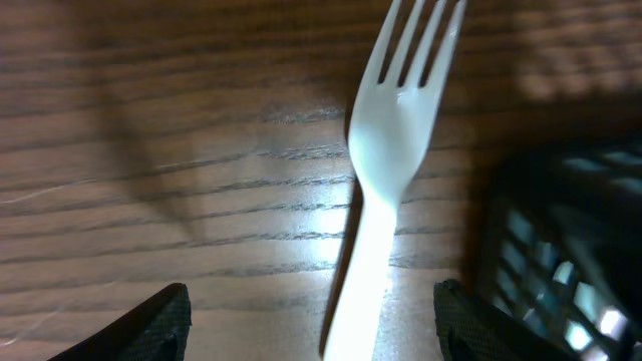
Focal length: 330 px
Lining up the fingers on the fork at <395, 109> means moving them 23 millimetres to the right and 47 millimetres up.
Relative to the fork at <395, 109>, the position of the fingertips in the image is lower.
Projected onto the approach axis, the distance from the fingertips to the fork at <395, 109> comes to 31 millimetres.
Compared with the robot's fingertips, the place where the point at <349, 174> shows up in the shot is higher.
